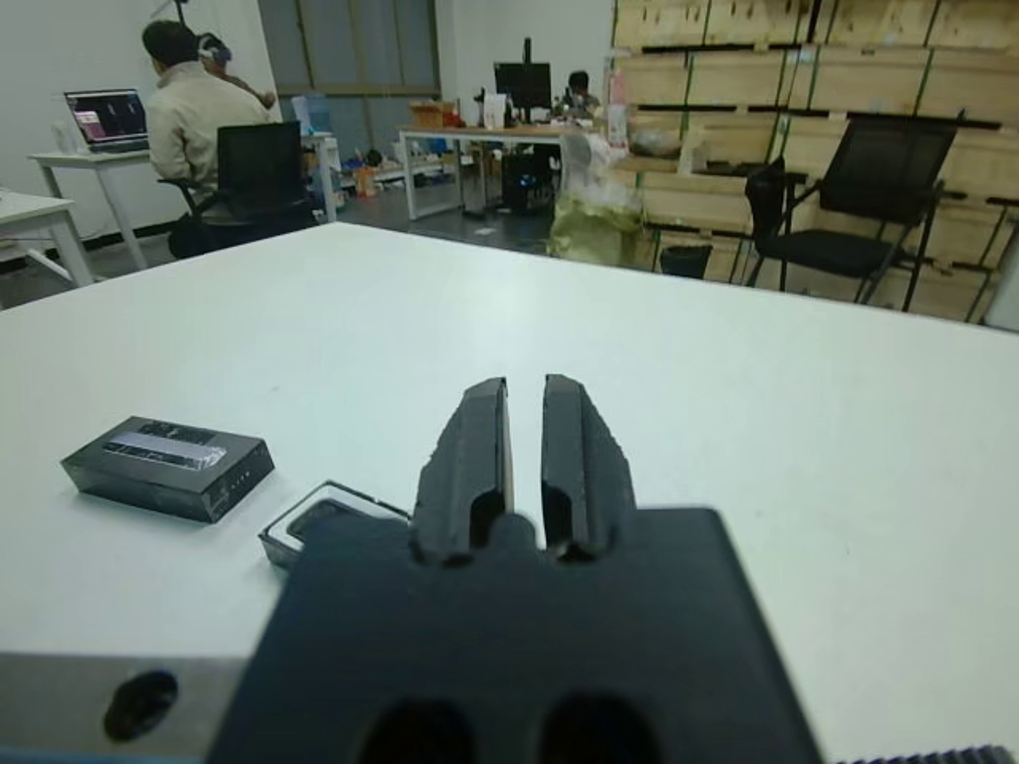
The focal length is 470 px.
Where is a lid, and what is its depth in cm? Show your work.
Position in the image: (167, 467)
Endpoints: (74, 452), (255, 484)
Apparent size = sqrt((255 - 74)^2 + (484 - 452)^2) = 184 px
Actual size: about 11.8 cm
Depth = focal length * actual size / apparent size = 470 * 11.8 / 184 = 30.1 cm
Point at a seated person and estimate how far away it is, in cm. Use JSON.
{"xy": [191, 120], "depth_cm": 165.8}
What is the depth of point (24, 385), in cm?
41.4
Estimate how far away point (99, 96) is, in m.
1.713
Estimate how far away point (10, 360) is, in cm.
45.6
